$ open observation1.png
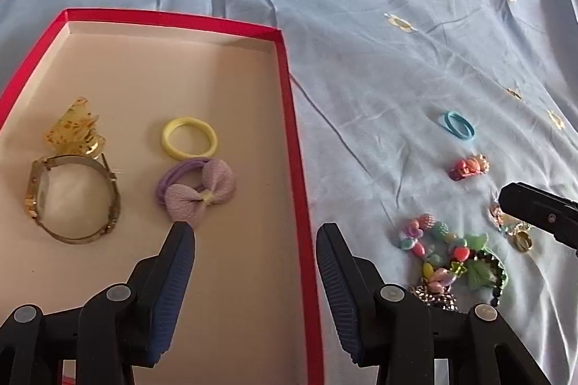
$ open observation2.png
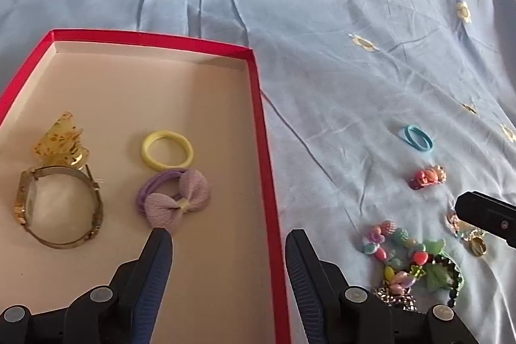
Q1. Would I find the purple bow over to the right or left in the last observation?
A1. Left

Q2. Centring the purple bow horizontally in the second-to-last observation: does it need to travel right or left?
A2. Right

